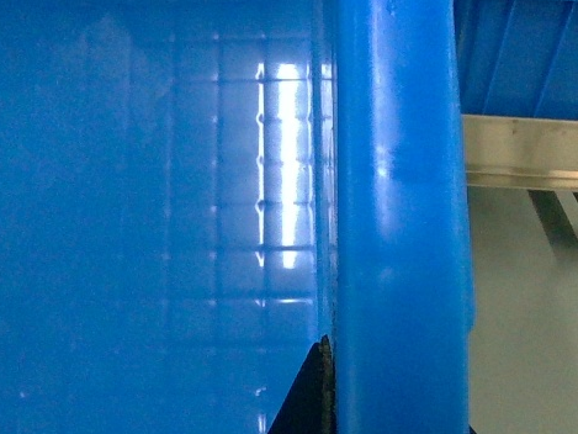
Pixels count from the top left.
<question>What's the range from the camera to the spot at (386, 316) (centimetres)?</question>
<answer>6.5 cm.</answer>
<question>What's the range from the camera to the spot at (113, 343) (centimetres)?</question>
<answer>20.7 cm.</answer>
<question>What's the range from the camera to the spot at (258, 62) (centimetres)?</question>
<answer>24.8 cm.</answer>
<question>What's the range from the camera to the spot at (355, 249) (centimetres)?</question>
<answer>6.7 cm.</answer>
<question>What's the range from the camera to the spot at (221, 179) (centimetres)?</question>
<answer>23.8 cm.</answer>
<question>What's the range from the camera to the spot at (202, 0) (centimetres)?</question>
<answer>25.7 cm.</answer>
